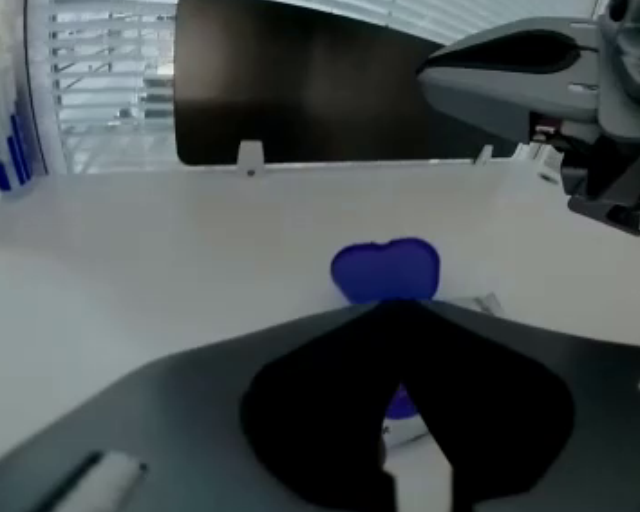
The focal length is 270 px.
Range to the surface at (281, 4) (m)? 0.247 m
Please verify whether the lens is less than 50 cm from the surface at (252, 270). yes
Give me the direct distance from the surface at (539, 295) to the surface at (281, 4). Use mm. 499 mm
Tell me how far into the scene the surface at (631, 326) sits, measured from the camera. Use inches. 9.5 in
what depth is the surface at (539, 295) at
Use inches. 11.4 in
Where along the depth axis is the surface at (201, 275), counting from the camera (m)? 0.282 m
